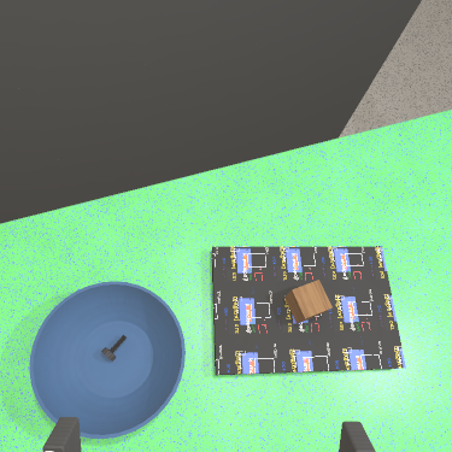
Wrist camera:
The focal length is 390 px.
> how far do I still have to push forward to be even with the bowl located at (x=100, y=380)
20.6 cm
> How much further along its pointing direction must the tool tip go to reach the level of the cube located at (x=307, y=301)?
22.4 cm
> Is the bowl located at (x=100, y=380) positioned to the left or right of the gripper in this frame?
left
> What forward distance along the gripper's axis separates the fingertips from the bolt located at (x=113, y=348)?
21.5 cm
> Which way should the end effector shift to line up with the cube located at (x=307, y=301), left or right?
right
